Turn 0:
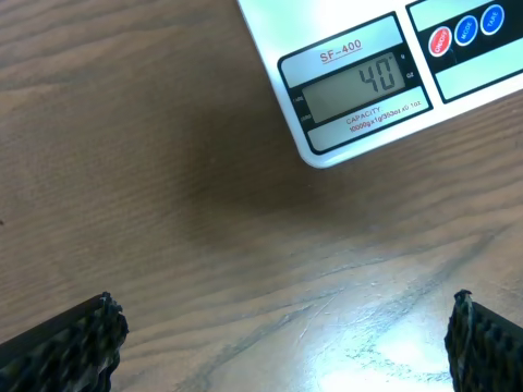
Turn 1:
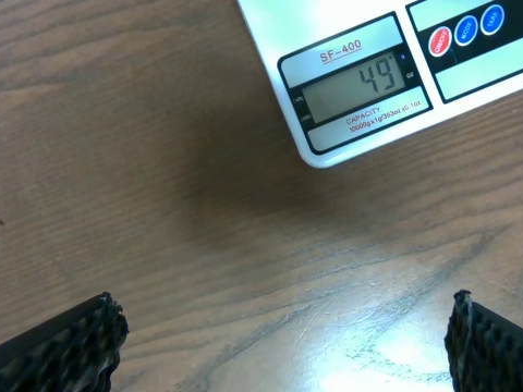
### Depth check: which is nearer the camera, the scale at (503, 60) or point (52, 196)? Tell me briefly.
The scale at (503, 60) is nearer the lens.

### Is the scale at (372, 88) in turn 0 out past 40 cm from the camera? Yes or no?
No

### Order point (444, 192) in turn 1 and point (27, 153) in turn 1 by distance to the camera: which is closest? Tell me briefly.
Point (444, 192) in turn 1, I think.

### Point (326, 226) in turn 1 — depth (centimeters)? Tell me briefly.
That's 19.5 cm.

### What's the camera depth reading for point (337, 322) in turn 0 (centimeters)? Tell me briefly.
19.2 cm or so.

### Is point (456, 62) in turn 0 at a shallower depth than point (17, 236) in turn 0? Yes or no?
Yes

